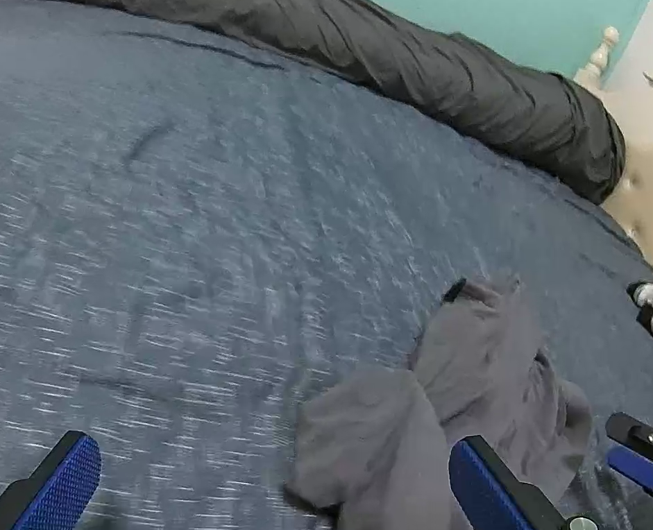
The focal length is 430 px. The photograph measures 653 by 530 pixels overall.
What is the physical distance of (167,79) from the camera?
0.467 m

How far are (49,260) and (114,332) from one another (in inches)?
2.34

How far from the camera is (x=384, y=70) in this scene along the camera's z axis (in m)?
0.840

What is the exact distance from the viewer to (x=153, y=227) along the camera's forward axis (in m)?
0.253

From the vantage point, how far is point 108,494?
0.134 m

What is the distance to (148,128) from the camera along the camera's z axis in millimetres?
347

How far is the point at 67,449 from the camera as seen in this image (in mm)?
85

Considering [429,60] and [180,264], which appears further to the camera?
[429,60]

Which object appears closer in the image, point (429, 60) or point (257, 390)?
point (257, 390)

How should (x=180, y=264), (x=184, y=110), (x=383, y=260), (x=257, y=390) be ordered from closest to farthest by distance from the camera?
1. (x=257, y=390)
2. (x=180, y=264)
3. (x=383, y=260)
4. (x=184, y=110)

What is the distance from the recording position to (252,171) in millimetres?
364

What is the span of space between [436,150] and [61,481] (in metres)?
0.736

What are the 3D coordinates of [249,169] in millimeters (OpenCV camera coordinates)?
(-66, -84, 366)

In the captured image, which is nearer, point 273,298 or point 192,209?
point 273,298

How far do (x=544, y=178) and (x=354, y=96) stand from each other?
21.63 inches

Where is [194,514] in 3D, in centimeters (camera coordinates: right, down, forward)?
(-5.1, 9.9, 14.5)

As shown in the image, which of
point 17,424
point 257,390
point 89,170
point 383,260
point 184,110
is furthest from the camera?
point 184,110

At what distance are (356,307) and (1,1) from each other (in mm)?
878

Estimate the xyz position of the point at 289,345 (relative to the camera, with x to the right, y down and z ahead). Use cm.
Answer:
(-2.0, 4.4, 23.3)

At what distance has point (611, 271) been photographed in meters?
0.690

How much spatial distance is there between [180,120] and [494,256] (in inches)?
14.64

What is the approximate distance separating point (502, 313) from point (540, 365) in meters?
0.059

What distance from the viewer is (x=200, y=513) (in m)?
0.146
